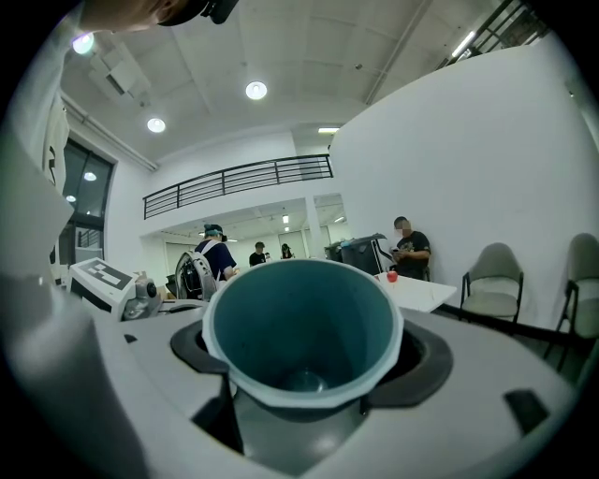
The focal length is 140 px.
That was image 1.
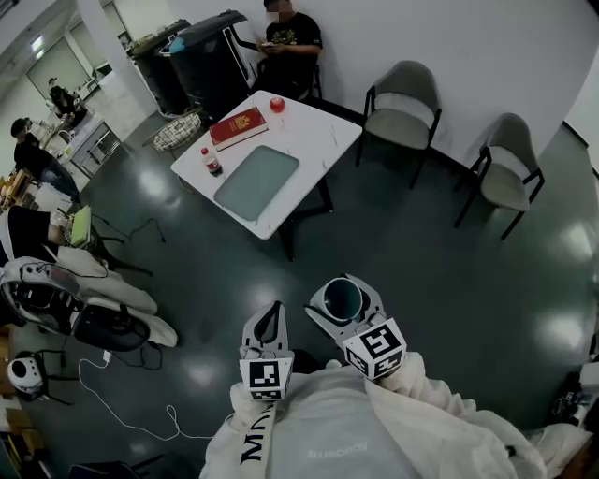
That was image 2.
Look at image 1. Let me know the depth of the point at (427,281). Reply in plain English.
The camera sees the point at (427,281) at a depth of 123 cm.
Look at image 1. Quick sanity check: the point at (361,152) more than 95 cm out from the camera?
Yep.
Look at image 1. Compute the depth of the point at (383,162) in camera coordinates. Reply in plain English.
Judging by eye, the point at (383,162) is 178 cm from the camera.
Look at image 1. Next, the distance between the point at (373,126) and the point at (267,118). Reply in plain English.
A straight line from the point at (373,126) to the point at (267,118) would be 326 cm long.
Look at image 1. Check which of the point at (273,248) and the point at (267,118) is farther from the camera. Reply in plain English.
Checking the point at (273,248) against the point at (267,118), the farther from the camera turns out to be the point at (273,248).
